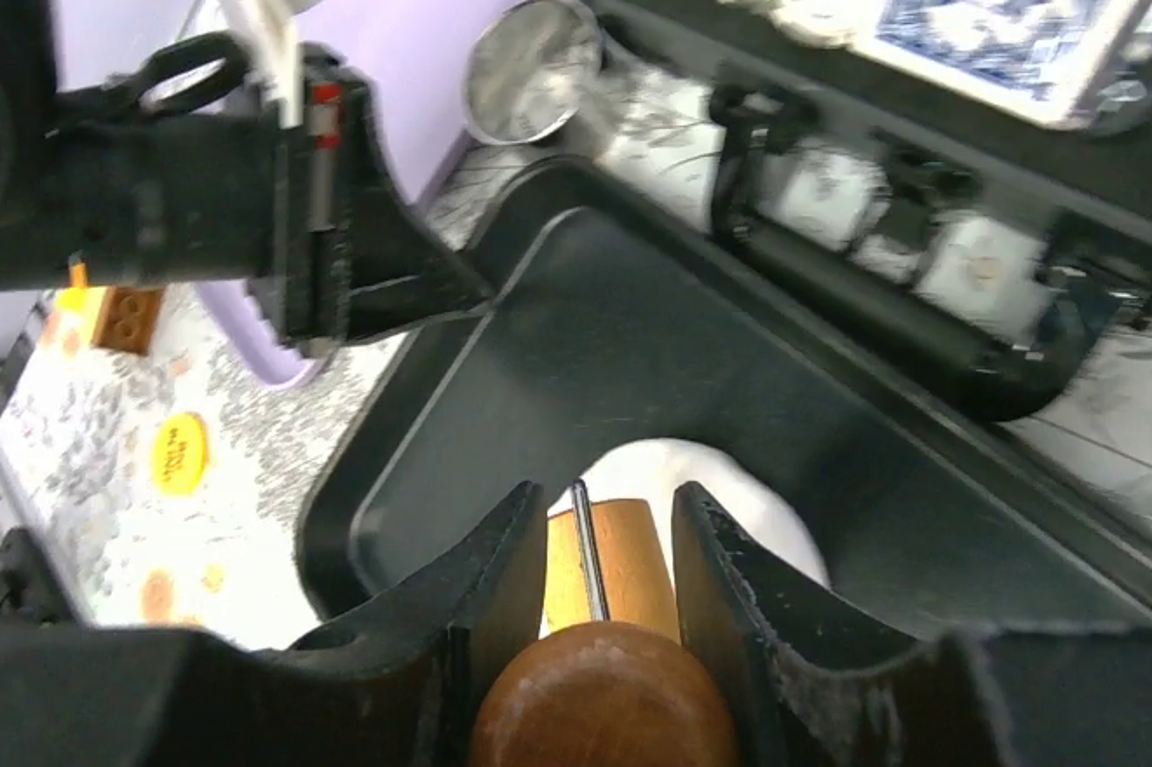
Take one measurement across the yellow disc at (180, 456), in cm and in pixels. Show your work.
Real span ≈ 4.8 cm
Endpoints: (180, 415), (180, 494)
Span in pixels = 494 - 415 = 79 px
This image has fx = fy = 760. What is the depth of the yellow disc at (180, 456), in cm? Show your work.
Depth = focal length · real span / span in pixels = 760 · 4.8 / 79 = 46.2 cm
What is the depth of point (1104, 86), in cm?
19.5
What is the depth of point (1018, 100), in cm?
19.7
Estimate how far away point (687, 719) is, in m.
0.075
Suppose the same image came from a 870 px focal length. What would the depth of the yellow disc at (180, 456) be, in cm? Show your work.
Depth = focal length · real span / span in pixels = 870 · 4.8 / 79 = 52.9 cm
